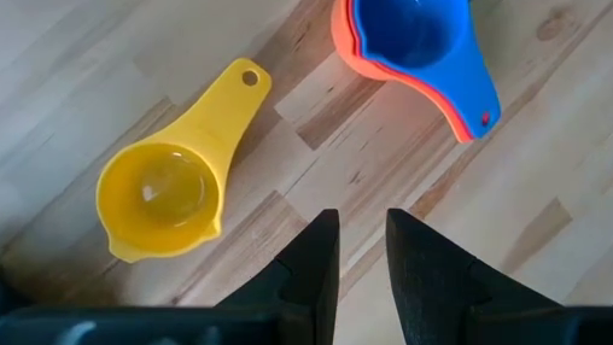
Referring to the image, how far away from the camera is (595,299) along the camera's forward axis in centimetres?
35.9

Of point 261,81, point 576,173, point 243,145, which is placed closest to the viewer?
point 261,81

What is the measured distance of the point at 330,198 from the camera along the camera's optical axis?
0.302m

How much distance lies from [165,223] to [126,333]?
0.814ft

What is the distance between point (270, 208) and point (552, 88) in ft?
0.857

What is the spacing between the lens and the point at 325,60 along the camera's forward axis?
0.943ft

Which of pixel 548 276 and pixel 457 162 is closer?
pixel 457 162

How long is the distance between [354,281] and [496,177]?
15.0 cm

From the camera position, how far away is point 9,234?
26.7 centimetres

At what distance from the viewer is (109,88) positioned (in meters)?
0.265

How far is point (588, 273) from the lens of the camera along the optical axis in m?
0.354

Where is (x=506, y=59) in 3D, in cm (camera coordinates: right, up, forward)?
(16.7, 9.4, 31.3)

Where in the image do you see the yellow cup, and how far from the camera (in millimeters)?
(171, 181), 274 millimeters

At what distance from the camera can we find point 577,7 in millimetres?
318

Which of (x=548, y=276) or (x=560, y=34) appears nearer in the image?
(x=560, y=34)

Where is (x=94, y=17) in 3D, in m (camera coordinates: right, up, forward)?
(-0.138, 0.101, 0.258)

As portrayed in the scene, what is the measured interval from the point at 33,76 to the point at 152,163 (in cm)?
9.4

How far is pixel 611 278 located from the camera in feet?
1.178
